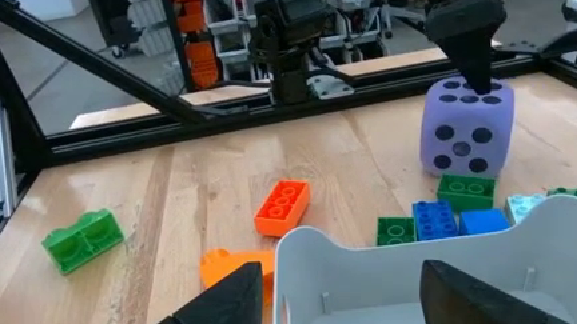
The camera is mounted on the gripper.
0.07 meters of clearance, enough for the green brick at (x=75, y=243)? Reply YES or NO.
YES
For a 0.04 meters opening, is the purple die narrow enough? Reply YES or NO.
NO
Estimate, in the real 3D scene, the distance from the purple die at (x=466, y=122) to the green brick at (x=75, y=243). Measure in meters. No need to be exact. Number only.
0.37
